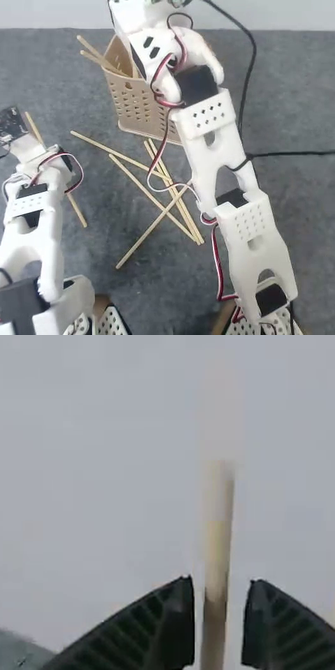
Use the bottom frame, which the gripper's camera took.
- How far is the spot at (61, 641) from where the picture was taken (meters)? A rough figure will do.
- 0.54 m
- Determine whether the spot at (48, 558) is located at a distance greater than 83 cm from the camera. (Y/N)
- N
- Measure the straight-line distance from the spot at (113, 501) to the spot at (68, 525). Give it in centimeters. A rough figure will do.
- 6 cm
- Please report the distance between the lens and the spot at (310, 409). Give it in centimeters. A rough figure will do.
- 32 cm
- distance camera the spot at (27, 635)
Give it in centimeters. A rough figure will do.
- 56 cm
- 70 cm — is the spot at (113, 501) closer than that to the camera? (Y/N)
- Y
